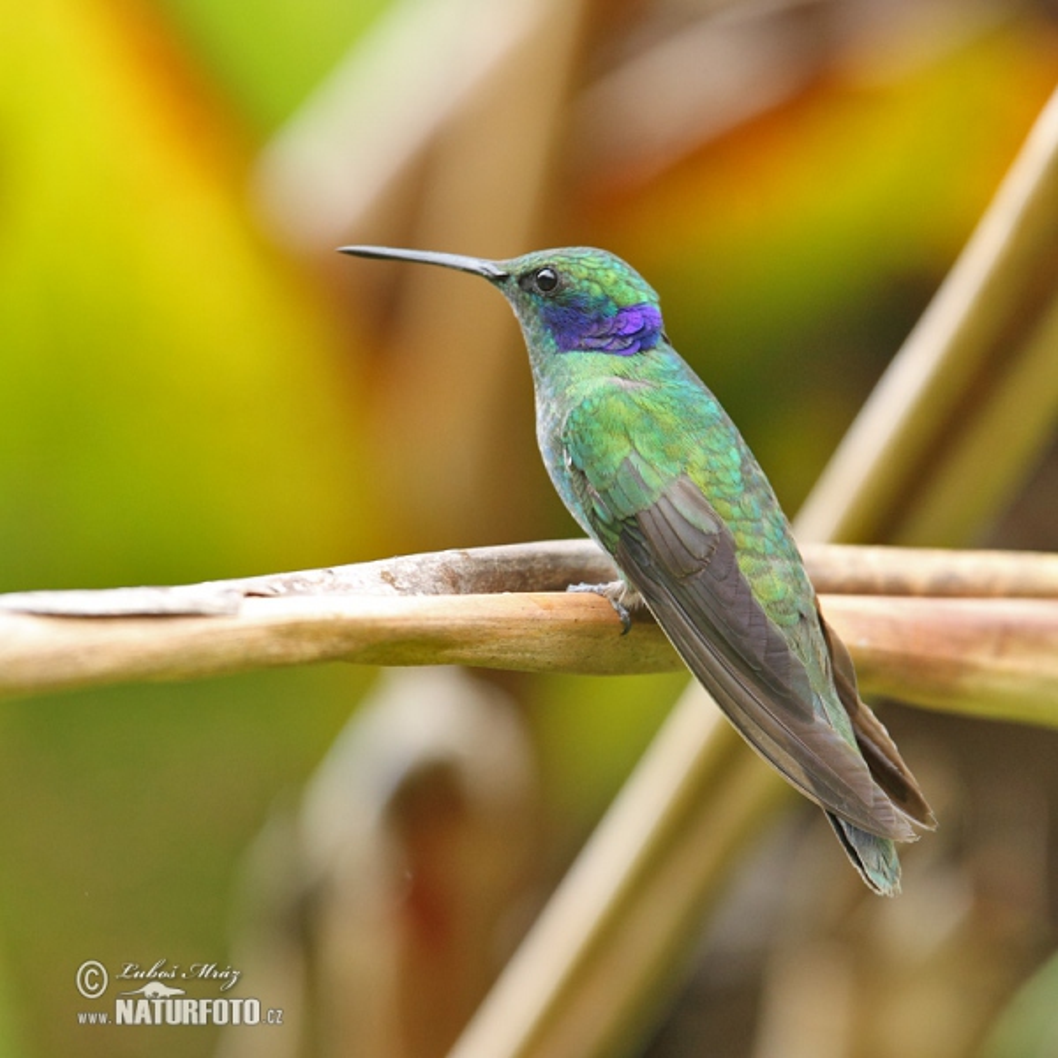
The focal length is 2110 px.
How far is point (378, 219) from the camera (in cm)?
29.4
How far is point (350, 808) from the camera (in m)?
0.251
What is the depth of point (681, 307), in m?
0.314
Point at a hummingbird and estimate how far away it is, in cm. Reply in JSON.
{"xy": [695, 538], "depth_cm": 24.2}
